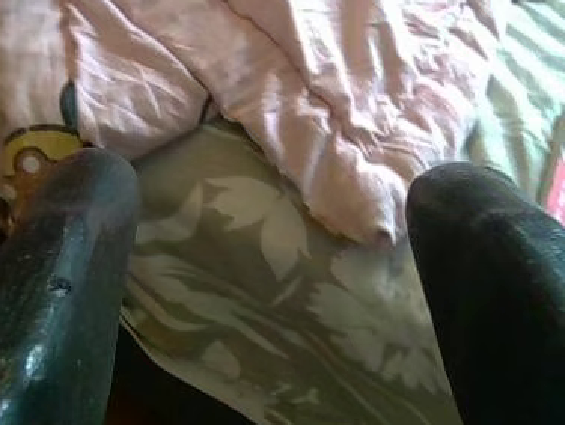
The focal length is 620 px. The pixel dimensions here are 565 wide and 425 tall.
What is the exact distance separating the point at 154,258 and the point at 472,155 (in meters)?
0.23

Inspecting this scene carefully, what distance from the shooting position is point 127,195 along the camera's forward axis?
91 mm

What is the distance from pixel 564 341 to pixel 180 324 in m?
0.45

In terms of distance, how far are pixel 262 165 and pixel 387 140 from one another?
0.262ft

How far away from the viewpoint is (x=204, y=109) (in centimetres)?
38.6

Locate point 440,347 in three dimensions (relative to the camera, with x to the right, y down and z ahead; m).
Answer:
(0.023, 0.020, 0.095)

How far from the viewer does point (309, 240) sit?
1.261 ft

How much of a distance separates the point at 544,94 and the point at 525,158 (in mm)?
80

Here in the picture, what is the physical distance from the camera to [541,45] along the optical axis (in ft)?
1.67

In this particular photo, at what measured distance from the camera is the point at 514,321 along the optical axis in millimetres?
71

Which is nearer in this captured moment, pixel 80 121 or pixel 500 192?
pixel 500 192

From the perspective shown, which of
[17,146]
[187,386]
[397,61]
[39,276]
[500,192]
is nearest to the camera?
[39,276]

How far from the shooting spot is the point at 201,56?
0.39 m

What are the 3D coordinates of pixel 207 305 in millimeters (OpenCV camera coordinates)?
(-57, 69, 458)

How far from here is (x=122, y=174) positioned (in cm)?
9.3

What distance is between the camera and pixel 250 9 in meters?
0.40

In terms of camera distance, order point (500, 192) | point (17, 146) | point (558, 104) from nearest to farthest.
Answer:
1. point (500, 192)
2. point (17, 146)
3. point (558, 104)

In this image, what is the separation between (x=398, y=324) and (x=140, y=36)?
243 mm

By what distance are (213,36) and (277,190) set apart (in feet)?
0.36

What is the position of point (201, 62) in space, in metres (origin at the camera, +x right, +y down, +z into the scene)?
(-0.053, -0.096, 0.383)

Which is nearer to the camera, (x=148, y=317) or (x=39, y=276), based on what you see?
(x=39, y=276)

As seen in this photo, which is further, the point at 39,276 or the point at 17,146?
the point at 17,146

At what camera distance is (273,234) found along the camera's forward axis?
0.39 meters
